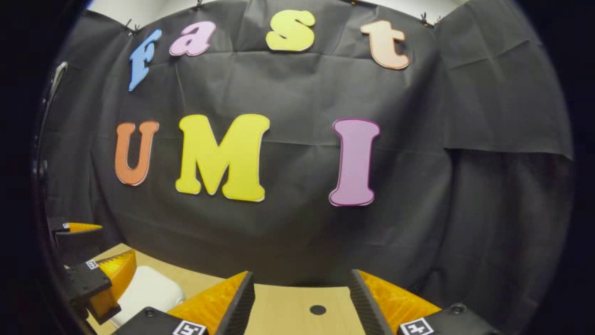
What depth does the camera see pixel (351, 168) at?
The camera is 77.2 centimeters from pixel (351, 168).
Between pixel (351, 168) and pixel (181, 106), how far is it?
About 68.7 centimeters, straight-line.
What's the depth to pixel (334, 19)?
The depth is 76.8 centimeters.
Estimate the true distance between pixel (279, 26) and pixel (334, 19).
Around 22.3 centimeters, point to point.
